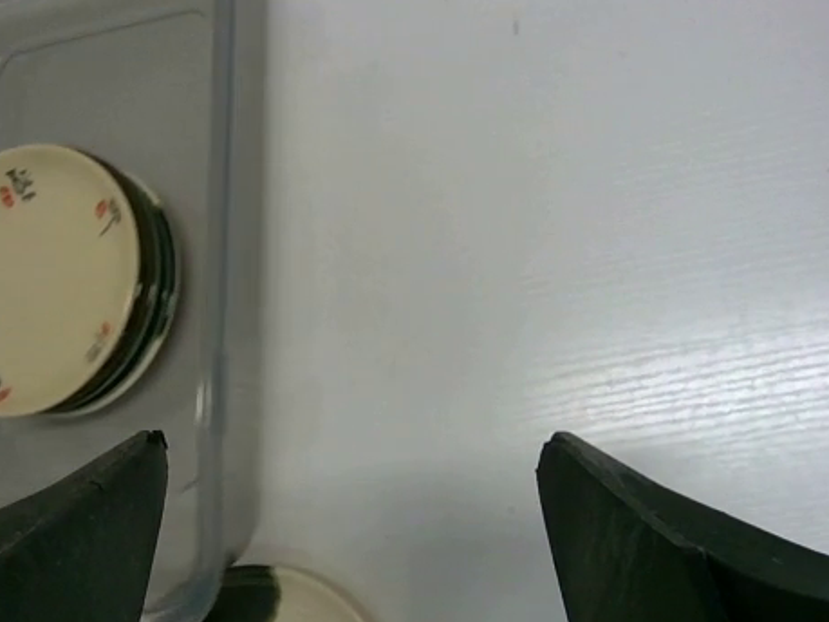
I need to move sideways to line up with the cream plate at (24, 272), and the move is 0.18 m to the left.
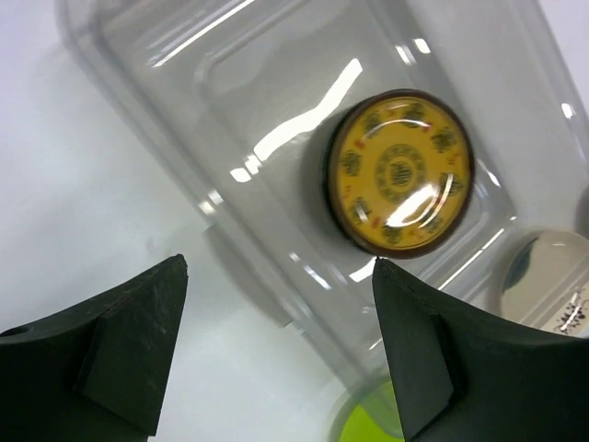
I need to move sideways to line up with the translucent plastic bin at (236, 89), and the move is 0.05 m to the left.
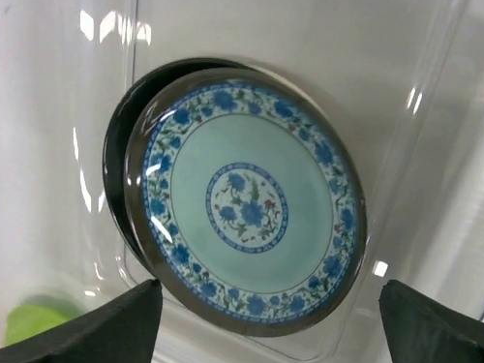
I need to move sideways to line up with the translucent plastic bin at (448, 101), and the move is 0.09 m to the right.
